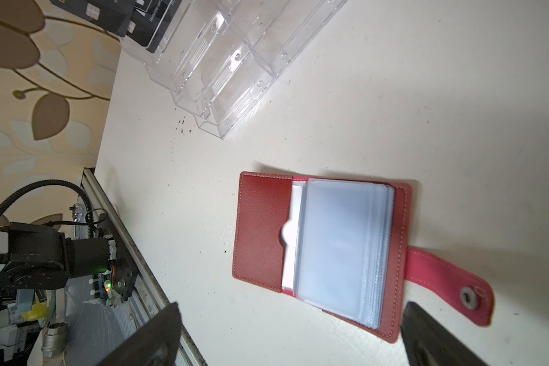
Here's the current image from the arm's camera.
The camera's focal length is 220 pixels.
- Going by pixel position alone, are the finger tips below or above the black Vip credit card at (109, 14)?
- below
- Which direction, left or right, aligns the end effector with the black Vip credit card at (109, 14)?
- left
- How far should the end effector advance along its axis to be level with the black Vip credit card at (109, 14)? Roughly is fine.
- 21 centimetres
